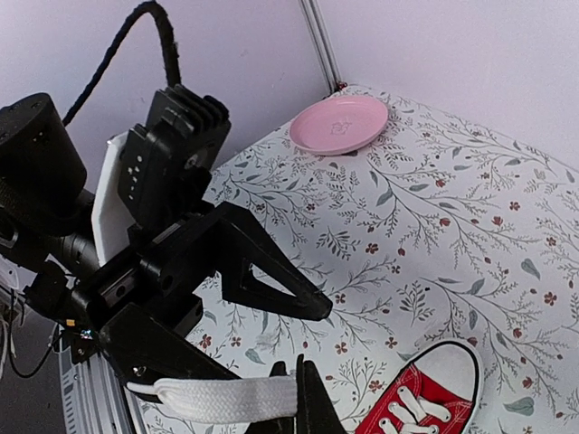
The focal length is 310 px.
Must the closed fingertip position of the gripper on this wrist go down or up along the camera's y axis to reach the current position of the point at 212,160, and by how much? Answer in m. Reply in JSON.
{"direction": "up", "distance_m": 0.075}

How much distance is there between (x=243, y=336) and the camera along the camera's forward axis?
0.360m

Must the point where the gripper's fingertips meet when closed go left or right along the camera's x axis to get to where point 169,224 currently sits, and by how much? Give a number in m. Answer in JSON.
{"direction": "left", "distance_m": 0.051}

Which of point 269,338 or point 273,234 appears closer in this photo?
point 269,338

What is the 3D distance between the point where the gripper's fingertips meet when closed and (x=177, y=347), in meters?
0.050

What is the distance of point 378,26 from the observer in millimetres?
522

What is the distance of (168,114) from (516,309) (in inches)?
14.11

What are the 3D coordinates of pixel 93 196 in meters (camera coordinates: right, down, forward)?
(-0.134, -0.013, 0.180)

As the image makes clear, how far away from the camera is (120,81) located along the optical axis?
1.674ft

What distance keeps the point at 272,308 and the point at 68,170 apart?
0.148m

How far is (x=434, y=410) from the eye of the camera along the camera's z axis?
7.88 inches

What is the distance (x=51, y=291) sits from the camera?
390mm

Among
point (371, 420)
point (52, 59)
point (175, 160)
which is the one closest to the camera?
point (175, 160)

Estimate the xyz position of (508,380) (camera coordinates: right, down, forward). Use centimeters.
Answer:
(21.4, 16.2, 22.0)

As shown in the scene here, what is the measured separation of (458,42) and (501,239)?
323 mm

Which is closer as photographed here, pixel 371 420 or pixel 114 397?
pixel 371 420

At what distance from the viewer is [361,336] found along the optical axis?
1.029 ft

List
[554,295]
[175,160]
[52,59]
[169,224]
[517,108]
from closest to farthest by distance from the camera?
[175,160] < [169,224] < [554,295] < [517,108] < [52,59]

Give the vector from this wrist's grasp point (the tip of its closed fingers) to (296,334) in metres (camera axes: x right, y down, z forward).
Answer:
(0.005, 0.086, 0.248)

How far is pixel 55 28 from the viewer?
0.380m

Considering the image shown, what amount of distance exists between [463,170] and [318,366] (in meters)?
0.347

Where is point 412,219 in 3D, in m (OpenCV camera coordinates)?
(0.164, 0.006, 0.393)

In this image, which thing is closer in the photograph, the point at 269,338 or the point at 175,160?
the point at 175,160

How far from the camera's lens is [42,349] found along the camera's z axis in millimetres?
450

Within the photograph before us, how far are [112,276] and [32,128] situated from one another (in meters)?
0.086

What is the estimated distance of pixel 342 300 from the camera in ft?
1.154
